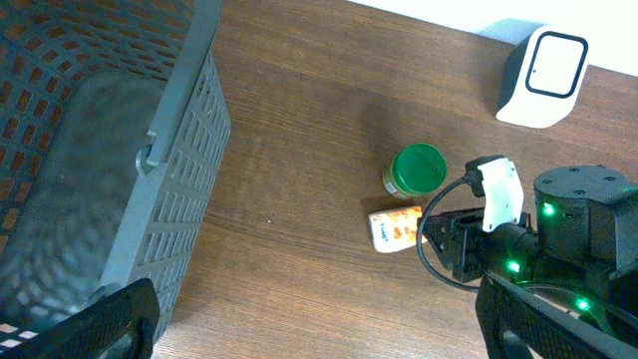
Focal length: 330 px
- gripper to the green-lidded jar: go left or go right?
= right
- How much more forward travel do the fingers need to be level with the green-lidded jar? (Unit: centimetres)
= 31.1
